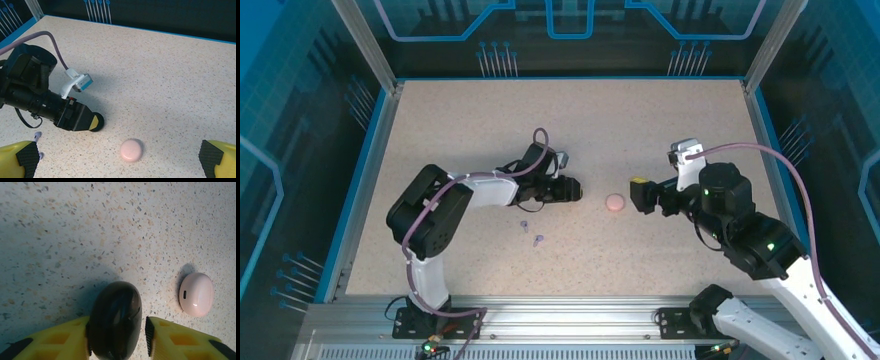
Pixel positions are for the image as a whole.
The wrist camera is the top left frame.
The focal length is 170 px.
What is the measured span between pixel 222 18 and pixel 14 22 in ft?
2.91

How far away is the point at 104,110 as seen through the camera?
1.503 ft

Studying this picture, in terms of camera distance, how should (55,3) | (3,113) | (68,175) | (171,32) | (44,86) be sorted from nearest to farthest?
(44,86), (68,175), (3,113), (171,32), (55,3)

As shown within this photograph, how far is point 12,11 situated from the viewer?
77.4cm

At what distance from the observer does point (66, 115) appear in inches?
13.31

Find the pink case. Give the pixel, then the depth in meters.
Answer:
[131, 149], 0.365 meters

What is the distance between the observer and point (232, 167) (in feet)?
0.23

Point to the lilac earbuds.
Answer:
(37,134)

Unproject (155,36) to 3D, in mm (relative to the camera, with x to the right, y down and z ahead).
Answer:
(143, -198, 629)

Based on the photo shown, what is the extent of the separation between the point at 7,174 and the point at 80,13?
81.9 cm

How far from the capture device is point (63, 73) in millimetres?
569

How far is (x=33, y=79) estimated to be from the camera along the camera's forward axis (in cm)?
29.2

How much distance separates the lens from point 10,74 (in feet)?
0.89

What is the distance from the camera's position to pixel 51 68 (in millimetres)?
302

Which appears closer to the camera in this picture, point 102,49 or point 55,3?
point 102,49

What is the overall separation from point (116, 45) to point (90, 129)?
35.7 centimetres

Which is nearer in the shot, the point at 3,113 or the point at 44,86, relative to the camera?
the point at 44,86

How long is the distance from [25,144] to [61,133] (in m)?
0.37

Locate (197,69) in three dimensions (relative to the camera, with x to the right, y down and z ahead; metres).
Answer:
(0.242, -0.059, 0.508)
